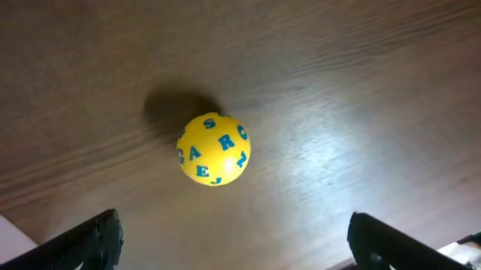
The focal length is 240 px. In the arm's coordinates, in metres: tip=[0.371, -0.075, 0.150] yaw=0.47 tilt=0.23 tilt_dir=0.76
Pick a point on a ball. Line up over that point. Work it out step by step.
Ball: pixel (213, 148)
Spot straight below the gripper: (209, 130)
Error right in the image: about 0.002 m
Error up in the image: about -0.012 m
Image right, in the arm's axes = (cos(yaw), sin(yaw)) = (cos(0.47), sin(0.47)) = (0.892, 0.453)
Image up, in the arm's axes = (-sin(yaw), cos(yaw)) = (-0.453, 0.892)
Move = error right * image right + error up * image up = 0.002 * (0.892, 0.453) + (-0.012) * (-0.453, 0.892) = (0.007, -0.010) m
Goal = tip + move = (0.371, -0.075) + (0.007, -0.010) = (0.378, -0.085) m
Length of the move = sqrt(0.007^2 + (-0.010)^2) = 0.012 m
Already lined up (within 0.02 m)? 0.012 < 0.02, so yes
